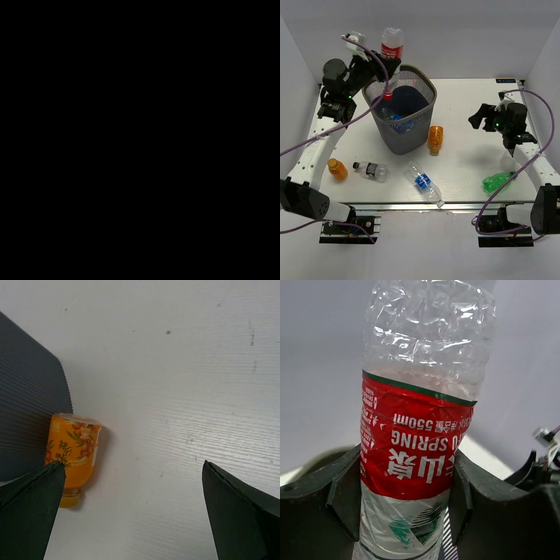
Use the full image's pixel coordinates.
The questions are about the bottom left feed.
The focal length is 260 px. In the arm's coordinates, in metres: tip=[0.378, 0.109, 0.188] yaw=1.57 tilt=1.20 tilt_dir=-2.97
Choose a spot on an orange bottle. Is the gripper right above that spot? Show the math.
Orange bottle: at (71, 451)
Going straight down, the gripper lands at: (195, 490)
Offset right in the picture: about -0.133 m
Offset up in the picture: about 0.044 m
Picture right, in the arm's axes = (cos(yaw), sin(yaw)) = (cos(1.57), sin(1.57)) = (0.001, 1.000)
Picture up, in the arm's axes = (-sin(yaw), cos(yaw)) = (-1.000, 0.001)
Move = offset right * picture right + offset up * picture up = -0.133 * (0.001, 1.000) + 0.044 * (-1.000, 0.001) = (-0.044, -0.133) m
New position = tip + move = (0.378, 0.109) + (-0.044, -0.133) = (0.334, -0.024) m
Distance to move = sqrt((-0.044)^2 + (-0.133)^2) = 0.140 m
Lined up (within 0.02 m)? 0.140 >= 0.02, so no
